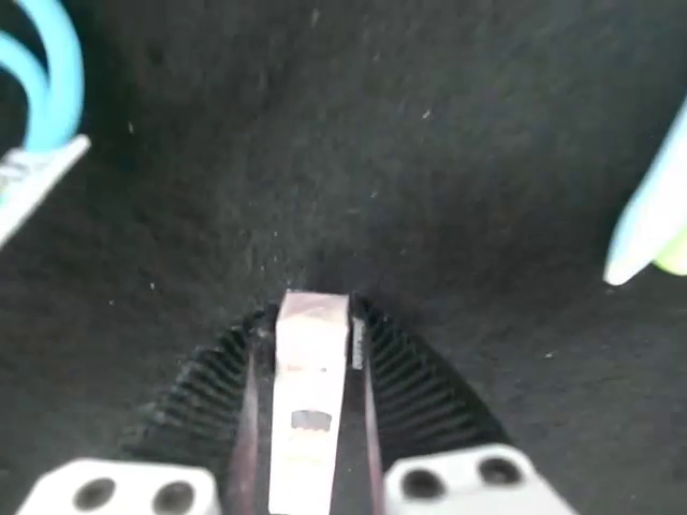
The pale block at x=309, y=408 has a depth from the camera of 0.129 metres.
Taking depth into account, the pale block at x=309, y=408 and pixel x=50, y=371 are 0.093 metres apart.
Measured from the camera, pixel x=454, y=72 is 0.109 metres away.
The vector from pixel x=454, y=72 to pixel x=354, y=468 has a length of 0.135 metres.
